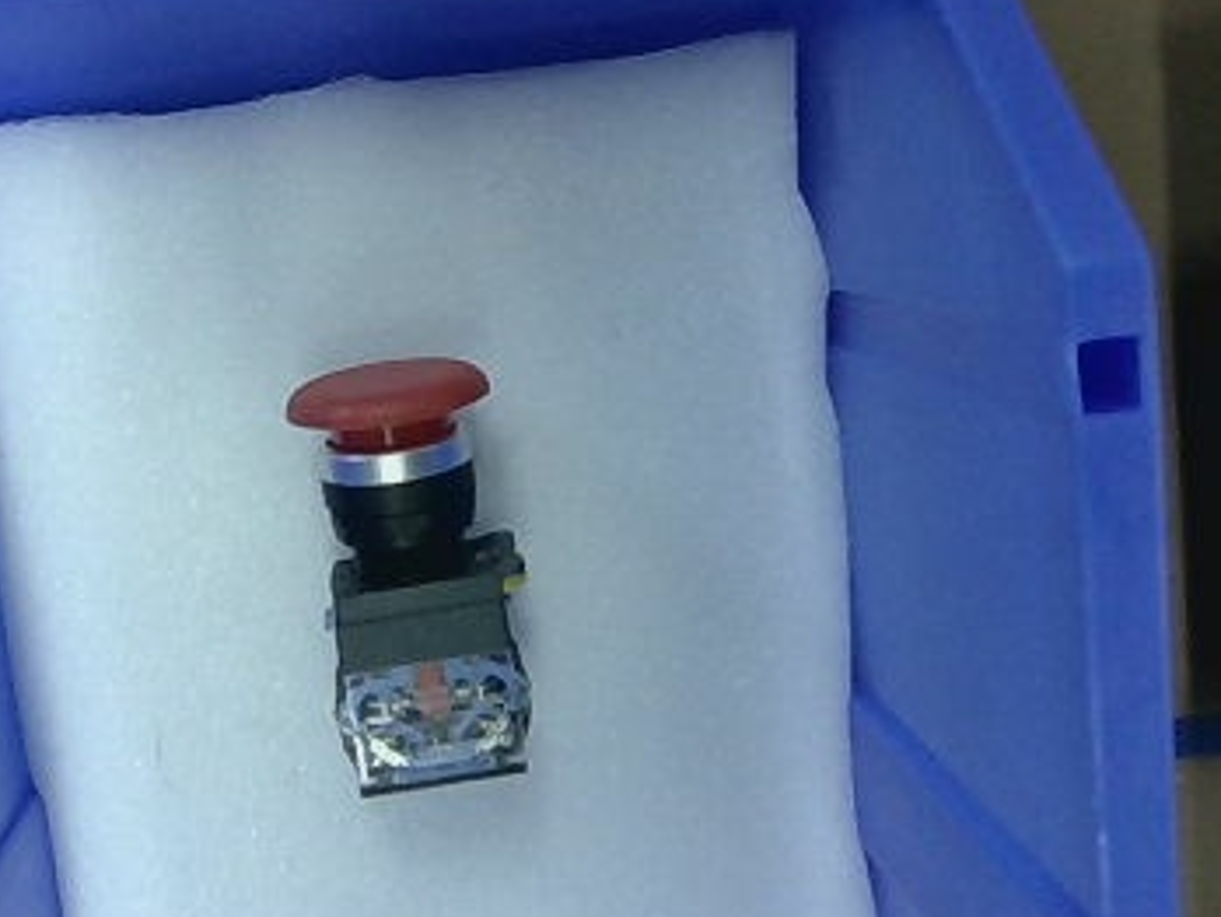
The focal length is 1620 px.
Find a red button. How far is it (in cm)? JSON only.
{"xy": [383, 404], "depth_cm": 29.1}
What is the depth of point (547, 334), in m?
0.325
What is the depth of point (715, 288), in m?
0.323
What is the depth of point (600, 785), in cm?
33.9
